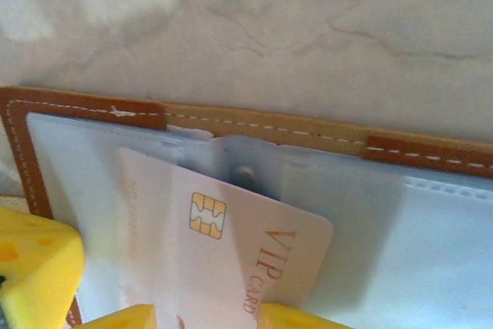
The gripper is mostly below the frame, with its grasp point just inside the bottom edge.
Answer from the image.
> The credit card near (223, 240): offset from the fingertips, in the hand frame?
The gripper-frame move from the fingertips to the credit card near (223, 240) is 0.4 cm to the right, 2.2 cm up and 0.5 cm forward.
> Wrist camera view: which way, up or down, to aim the gripper at the open card holder near (78, 111)?
Going by the hand-eye camera, the hand must shift toward the open card holder near (78, 111) up.
> In image terms, is the open card holder near (78, 111) left of the end effector?
Yes.
> In gripper-forward terms, how far away is the open card holder near (78, 111) from the tips?
Ignoring sideways offset, the open card holder near (78, 111) is ahead of the fingertips along the tool axis by 2.5 cm.
